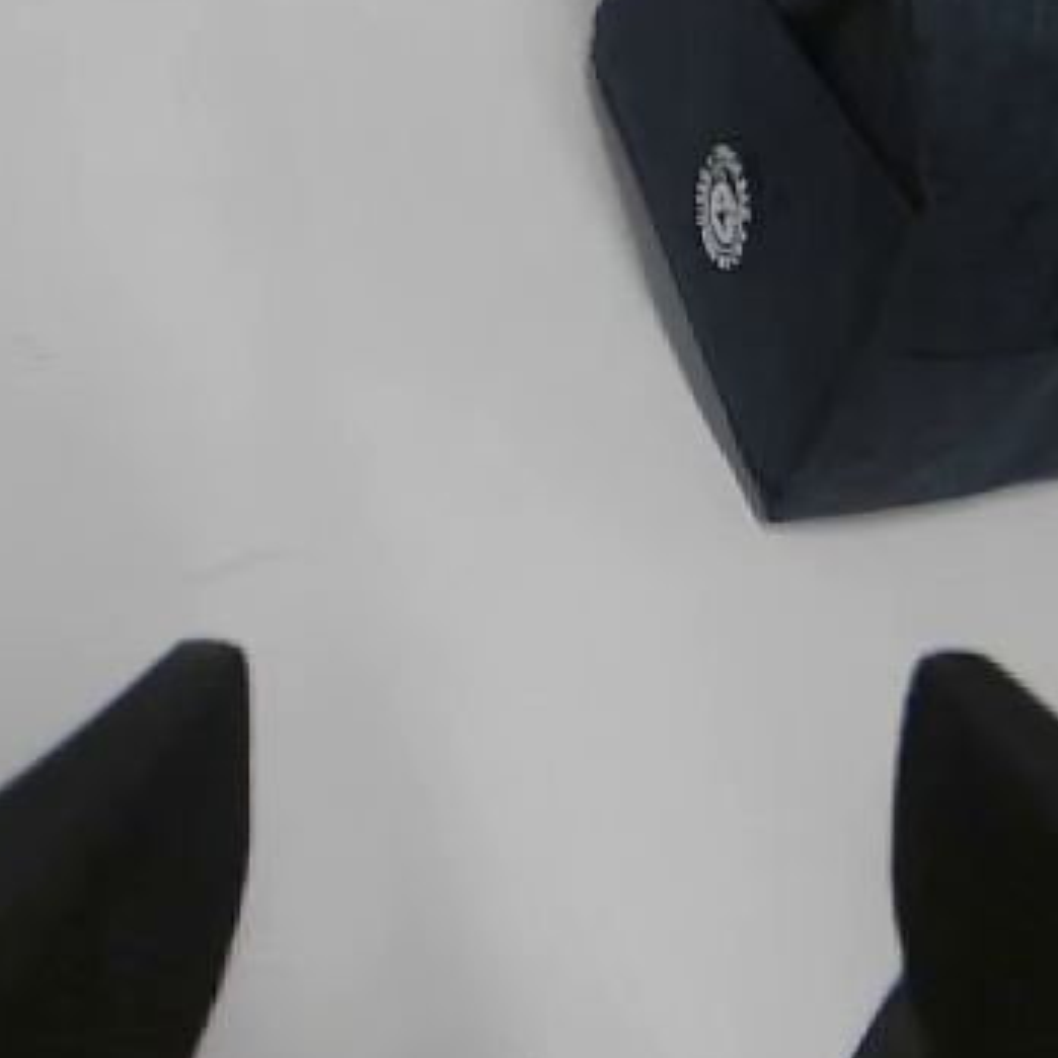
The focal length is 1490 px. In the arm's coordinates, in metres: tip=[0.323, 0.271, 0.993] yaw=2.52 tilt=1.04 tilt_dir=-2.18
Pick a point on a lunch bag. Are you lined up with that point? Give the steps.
Lunch bag: at (943, 98)
Going straight down, the gripper lands: below the picture
Offset right in the picture ≈ 0.076 m
Offset up in the picture ≈ 0.180 m
Picture right, in the arm's axes = (cos(yaw), sin(yaw)) = (cos(2.52), sin(2.52)) = (-0.813, 0.582)
Picture up, in the arm's axes = (-sin(yaw), cos(yaw)) = (-0.582, -0.813)
Move = offset right × picture right + offset up × picture up = 0.076 × (-0.813, 0.582) + 0.180 × (-0.582, -0.813) = (-0.167, -0.102) m
New position = tip + move = (0.323, 0.271) + (-0.167, -0.102) = (0.156, 0.169) m
Distance to move = √((-0.167)² + (-0.102)²) = 0.196 m
Lined up (within 0.02 m)? 0.196 ≥ 0.02, so no
